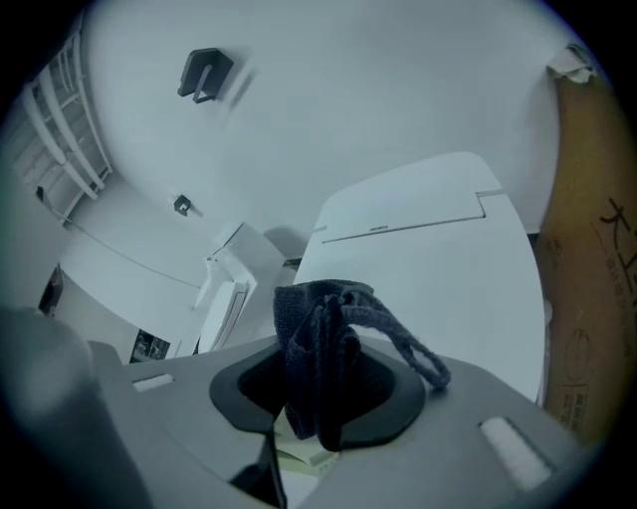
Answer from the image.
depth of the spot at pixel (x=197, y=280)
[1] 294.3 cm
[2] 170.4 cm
2
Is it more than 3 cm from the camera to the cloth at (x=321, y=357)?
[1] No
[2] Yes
2
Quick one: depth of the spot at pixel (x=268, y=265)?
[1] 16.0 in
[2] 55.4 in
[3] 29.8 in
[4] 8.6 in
3
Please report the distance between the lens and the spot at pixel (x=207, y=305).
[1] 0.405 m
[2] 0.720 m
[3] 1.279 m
3
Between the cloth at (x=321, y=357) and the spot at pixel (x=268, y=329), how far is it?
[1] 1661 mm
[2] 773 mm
2
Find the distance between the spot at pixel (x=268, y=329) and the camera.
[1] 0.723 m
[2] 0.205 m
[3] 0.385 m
1
